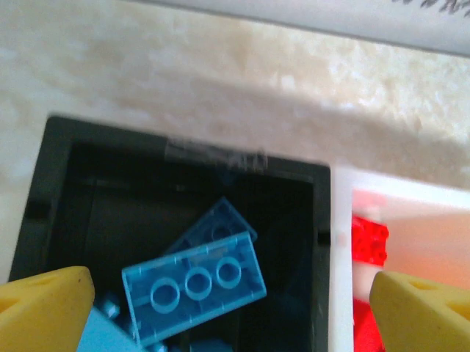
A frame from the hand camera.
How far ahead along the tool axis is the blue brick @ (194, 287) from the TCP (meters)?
Roughly 0.032 meters

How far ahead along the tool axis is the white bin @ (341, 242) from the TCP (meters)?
Roughly 0.037 meters

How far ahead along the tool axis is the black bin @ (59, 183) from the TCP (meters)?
Roughly 0.018 meters

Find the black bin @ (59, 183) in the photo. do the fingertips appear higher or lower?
Lower

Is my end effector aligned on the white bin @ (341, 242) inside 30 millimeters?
Nope

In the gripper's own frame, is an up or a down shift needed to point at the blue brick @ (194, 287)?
Down

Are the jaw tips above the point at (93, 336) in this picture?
Yep

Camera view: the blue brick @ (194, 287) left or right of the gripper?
Left

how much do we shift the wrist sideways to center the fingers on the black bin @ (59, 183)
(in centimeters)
6.0 centimeters to the left

